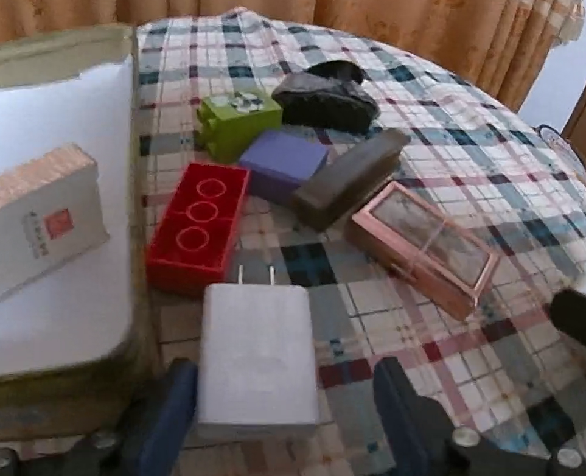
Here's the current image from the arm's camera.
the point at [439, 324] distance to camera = 15.6 cm
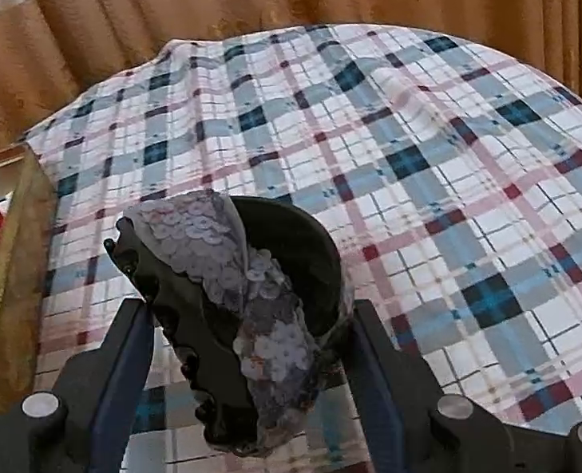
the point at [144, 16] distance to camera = 58.2 cm
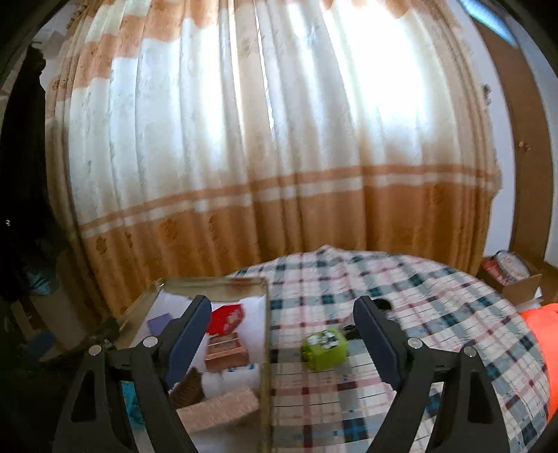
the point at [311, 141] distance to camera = 54.0 cm
